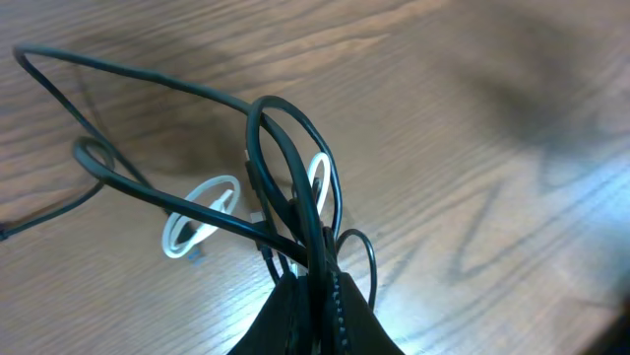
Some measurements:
Prompt: what is distance of the counter at 472,118 to the camera
Round it. Reply in plain English.
Response: Measured from the camera, the counter at 472,118 is 0.32 metres away.

Prompt: what is distance of the spot at pixel 404,142 to the camera
Round it. Reply in plain English.
Response: Measured from the camera, the spot at pixel 404,142 is 0.30 metres away.

Prompt: what is distance of the spot at pixel 153,280 to the camera
Round it. Reply in plain English.
Response: Measured from the camera, the spot at pixel 153,280 is 0.24 metres away.

Prompt: what is distance of the spot at pixel 302,309 to the camera
Round it. Reply in plain English.
Response: Measured from the camera, the spot at pixel 302,309 is 0.08 metres away.

Prompt: what is distance of the spot at pixel 94,35 to the camera
Round it. Reply in plain English.
Response: Measured from the camera, the spot at pixel 94,35 is 0.25 metres away.

Prompt: what is distance of the spot at pixel 511,68 to the camera
Round it. Reply in plain English.
Response: Measured from the camera, the spot at pixel 511,68 is 0.34 metres away.

Prompt: The spot at pixel 253,16 — depth? Round it. Reply in plain English.
Response: The estimated depth of the spot at pixel 253,16 from the camera is 0.28 metres.

